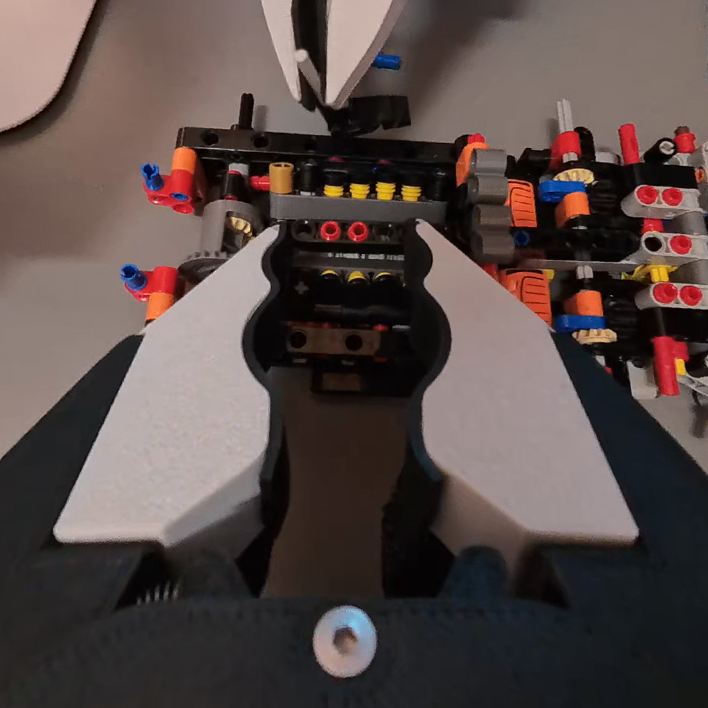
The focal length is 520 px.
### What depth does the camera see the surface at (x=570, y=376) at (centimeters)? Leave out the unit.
8.6

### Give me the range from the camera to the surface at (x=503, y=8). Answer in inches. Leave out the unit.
8.1

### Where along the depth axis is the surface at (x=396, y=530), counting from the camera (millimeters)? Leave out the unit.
163

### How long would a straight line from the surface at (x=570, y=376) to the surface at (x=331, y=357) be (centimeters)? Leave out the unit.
7.8

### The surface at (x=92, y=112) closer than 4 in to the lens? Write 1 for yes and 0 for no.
0

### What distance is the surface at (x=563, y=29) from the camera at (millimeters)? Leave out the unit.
207

